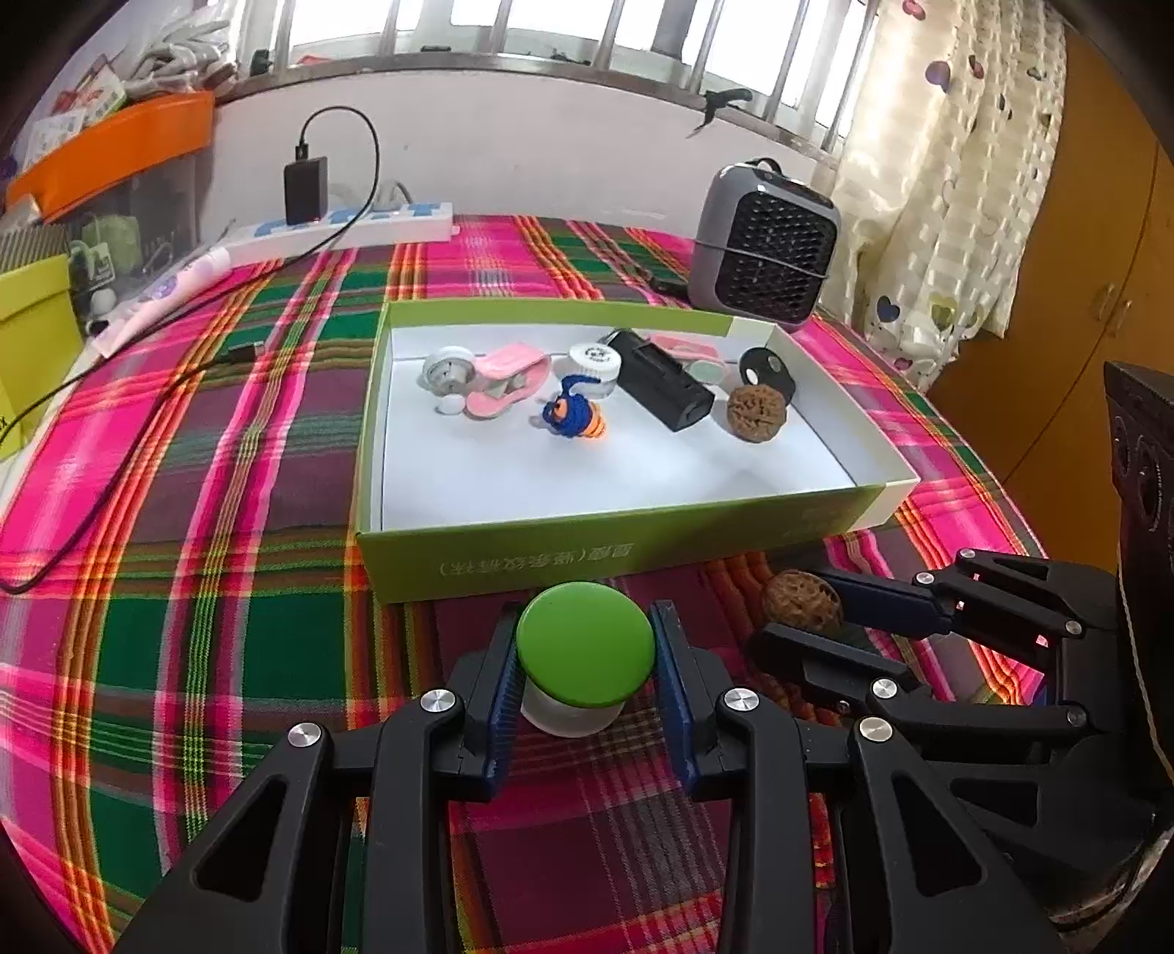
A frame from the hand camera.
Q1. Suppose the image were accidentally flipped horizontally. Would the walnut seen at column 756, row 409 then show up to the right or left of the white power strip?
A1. Left.

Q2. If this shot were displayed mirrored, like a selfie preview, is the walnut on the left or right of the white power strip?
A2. Left.

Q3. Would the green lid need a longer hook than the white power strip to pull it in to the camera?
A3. No.

